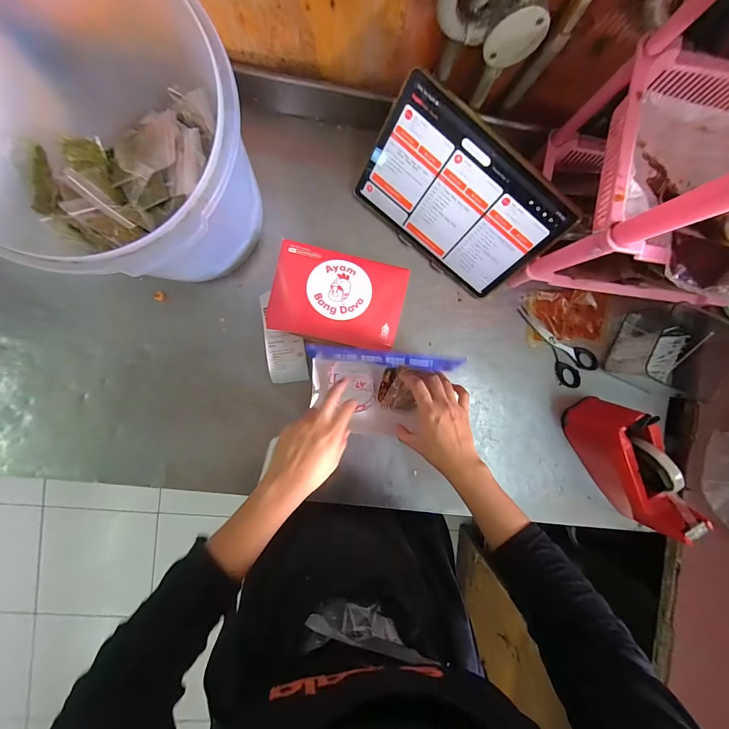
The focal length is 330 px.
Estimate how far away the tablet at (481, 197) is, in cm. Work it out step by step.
Endpoints: (391, 107), (548, 248)
Physical span ≈ 28.0 cm
Apparent span = sqrt((548 - 391)^2 + (248 - 107)^2) = 211 px
Distance from the camera = focal length * physical span / apparent span = 330 * 28.0 / 211 = 43.8 cm
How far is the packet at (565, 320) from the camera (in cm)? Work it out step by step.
Endpoints: (522, 306), (607, 306)
Physical span ≈ 13.3 cm
Apparent span = 607 - 522 = 85 px
Distance from the camera = focal length * physical span / apparent span = 330 * 13.3 / 85 = 51.6 cm
